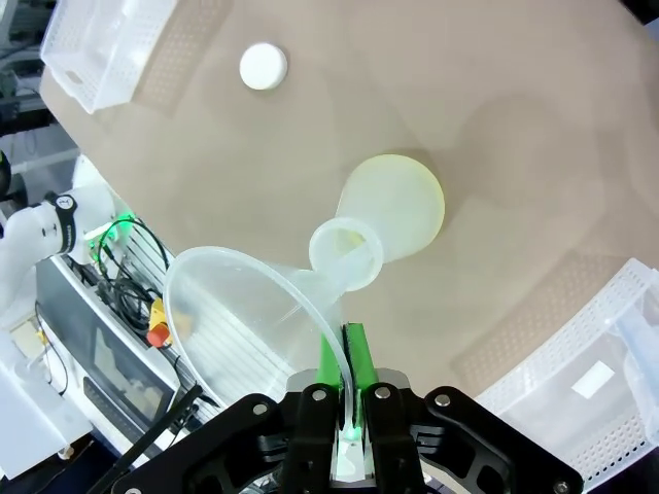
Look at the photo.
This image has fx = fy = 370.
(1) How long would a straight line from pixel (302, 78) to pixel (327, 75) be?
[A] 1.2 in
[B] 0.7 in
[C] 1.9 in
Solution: A
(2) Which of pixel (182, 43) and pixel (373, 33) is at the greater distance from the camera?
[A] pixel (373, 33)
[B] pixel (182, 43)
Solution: B
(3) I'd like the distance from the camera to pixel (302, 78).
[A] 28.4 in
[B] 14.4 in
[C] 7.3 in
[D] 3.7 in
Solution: B
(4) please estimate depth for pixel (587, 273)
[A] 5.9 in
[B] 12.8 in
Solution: B
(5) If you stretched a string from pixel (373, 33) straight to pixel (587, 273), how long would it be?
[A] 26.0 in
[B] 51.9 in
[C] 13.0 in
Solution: C
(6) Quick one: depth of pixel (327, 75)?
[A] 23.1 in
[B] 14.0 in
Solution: B
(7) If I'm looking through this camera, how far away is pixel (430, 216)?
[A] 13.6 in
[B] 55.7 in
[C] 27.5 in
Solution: A
